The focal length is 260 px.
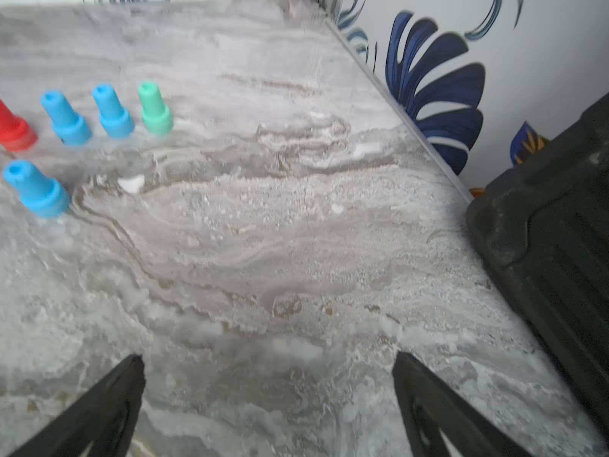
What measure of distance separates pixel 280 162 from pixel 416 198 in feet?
0.436

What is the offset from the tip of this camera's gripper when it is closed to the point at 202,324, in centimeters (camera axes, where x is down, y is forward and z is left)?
(1.1, 6.9, 5.6)

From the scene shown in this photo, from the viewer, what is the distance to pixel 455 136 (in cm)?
34.7

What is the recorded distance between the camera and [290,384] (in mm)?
161

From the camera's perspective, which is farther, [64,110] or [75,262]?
[64,110]

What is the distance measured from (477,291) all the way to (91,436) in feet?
0.817

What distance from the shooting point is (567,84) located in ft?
0.813

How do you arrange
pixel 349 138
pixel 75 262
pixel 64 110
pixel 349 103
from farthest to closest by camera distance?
pixel 349 103, pixel 349 138, pixel 64 110, pixel 75 262

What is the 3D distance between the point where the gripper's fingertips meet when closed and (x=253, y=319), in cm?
8.2

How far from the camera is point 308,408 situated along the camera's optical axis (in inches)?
6.21

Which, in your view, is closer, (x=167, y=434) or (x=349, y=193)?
(x=167, y=434)

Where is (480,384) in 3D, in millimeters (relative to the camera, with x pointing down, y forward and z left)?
(96, 189, -115)

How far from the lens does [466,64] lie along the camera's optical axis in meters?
0.314

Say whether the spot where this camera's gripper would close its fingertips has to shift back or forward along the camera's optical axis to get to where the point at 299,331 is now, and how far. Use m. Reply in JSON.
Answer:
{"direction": "forward", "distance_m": 0.081}

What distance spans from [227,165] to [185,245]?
82 mm

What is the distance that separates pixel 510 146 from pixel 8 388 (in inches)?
17.58

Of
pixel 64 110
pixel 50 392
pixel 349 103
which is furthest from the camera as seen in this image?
pixel 349 103

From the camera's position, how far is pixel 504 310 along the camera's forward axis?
220mm

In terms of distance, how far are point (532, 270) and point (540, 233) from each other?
0.024 metres

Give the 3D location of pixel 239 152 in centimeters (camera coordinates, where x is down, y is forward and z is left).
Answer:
(-6.8, 24.0, 6.3)

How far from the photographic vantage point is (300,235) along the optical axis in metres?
0.212

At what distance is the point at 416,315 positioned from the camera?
20.2 cm

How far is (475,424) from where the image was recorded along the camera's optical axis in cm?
6.9

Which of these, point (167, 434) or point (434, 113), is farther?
point (434, 113)

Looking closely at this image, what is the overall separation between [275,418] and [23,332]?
162mm

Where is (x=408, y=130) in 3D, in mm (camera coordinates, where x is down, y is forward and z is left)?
(-103, 305, -115)

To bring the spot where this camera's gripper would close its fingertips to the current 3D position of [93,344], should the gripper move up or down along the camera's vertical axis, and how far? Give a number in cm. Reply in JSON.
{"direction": "down", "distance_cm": 1.9}
